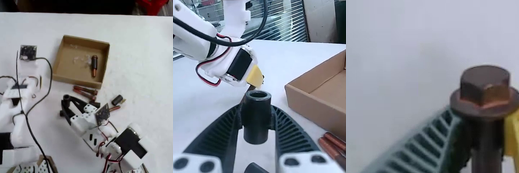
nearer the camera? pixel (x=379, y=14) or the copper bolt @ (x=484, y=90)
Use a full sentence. Pixel (x=379, y=14) and the copper bolt @ (x=484, y=90) differ in depth, and the closer of them is the copper bolt @ (x=484, y=90).
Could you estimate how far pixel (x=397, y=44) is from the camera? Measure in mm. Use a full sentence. Measured from the camera, pixel (x=397, y=44) is 182 millimeters away.
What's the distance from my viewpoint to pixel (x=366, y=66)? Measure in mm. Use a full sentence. From the lens, pixel (x=366, y=66) is about 185 millimeters away.
